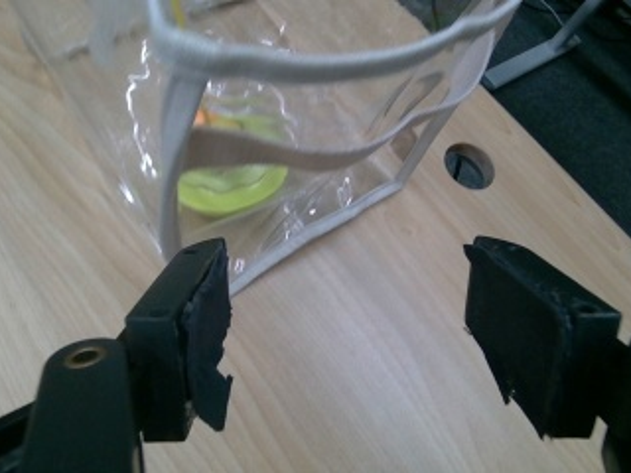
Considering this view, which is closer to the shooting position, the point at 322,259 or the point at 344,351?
the point at 344,351

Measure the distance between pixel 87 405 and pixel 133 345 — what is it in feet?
0.046

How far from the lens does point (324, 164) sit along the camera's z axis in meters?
0.186

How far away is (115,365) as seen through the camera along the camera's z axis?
63 millimetres

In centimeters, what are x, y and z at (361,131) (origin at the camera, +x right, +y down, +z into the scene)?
(4.1, -9.2, 37.6)

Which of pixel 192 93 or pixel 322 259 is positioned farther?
pixel 322 259

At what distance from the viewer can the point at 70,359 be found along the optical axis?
2.53 inches

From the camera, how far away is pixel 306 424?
274 millimetres

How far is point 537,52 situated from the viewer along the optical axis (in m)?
1.461

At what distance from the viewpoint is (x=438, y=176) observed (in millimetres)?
375

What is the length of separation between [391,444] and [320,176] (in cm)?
20.2

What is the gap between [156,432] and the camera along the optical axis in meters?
0.072

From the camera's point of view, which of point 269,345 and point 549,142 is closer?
point 269,345

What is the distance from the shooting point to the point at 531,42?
1497 millimetres

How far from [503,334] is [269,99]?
0.322 m

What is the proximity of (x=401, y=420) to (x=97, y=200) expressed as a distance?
261mm

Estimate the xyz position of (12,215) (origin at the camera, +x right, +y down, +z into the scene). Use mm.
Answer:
(-204, -14, 286)

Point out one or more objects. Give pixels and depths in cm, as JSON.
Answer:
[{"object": "tabletop", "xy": [468, 166], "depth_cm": 39.0}]
